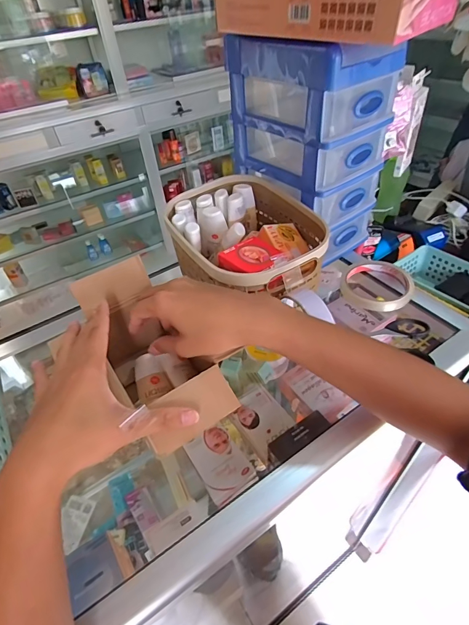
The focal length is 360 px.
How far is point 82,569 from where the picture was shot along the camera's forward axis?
37.8cm

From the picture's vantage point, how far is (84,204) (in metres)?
1.699

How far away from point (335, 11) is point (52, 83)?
164.6 cm

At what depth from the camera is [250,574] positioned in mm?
1095

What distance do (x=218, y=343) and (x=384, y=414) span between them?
0.520 ft

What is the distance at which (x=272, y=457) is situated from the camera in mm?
481

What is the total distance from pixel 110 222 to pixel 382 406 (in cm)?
177.2

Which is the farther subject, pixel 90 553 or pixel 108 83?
pixel 108 83

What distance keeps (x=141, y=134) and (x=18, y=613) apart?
65.96 inches

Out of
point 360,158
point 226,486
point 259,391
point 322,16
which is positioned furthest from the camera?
point 259,391

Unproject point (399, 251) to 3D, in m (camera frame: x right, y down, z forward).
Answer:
(0.396, -0.146, 0.863)

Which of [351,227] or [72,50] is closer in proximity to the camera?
[351,227]

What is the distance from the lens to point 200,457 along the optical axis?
544 millimetres

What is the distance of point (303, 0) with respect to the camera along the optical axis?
328 millimetres

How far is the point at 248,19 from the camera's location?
0.372 meters

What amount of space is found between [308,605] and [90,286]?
1.182 m

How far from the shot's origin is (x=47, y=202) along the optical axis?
151.0cm

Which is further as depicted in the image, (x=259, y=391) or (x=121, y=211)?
(x=121, y=211)

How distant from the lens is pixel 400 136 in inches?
21.49

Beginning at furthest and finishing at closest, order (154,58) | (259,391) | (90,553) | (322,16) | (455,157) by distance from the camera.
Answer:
(154,58) → (455,157) → (259,391) → (90,553) → (322,16)

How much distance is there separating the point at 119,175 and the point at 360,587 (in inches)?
70.72

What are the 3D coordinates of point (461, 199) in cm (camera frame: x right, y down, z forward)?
(63.8, -31.7, 100.5)

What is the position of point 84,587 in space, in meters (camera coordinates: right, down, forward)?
(-0.155, 0.284, 0.370)
